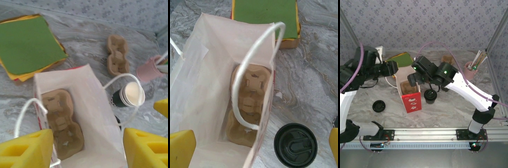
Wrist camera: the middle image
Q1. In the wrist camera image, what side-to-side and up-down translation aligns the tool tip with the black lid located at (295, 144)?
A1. 68 millimetres to the right / 151 millimetres down

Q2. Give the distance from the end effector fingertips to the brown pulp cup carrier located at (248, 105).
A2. 268 millimetres

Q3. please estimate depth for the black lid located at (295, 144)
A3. 269 millimetres

